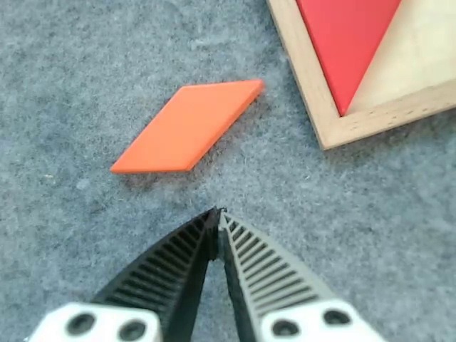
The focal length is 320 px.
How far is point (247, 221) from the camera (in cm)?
13.2
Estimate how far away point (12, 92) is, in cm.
15.9
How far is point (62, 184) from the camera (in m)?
0.15
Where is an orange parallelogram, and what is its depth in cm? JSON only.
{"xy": [189, 126], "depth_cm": 13.1}
